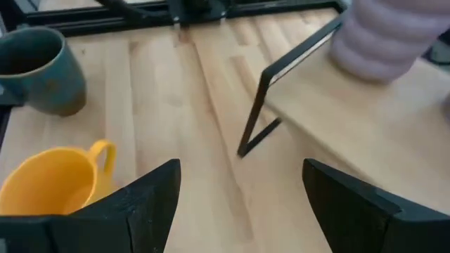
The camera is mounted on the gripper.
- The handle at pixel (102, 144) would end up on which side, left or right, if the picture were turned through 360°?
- Left
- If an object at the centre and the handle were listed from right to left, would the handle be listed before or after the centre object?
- After
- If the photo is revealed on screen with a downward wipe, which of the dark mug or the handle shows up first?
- The dark mug
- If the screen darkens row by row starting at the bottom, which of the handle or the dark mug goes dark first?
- The handle
